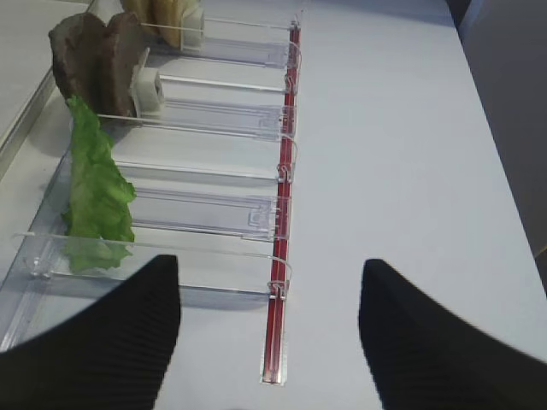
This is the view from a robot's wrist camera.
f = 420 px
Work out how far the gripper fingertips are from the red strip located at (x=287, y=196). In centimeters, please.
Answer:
It measures 22.8 cm.
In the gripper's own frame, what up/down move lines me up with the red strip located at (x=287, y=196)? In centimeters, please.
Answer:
It's 6.4 cm down in the gripper's frame.
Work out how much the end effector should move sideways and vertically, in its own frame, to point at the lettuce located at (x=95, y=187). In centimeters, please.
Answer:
It's 11.0 cm left and 2.4 cm down.
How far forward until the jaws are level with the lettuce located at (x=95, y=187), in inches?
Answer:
Approximately 5.4 in.
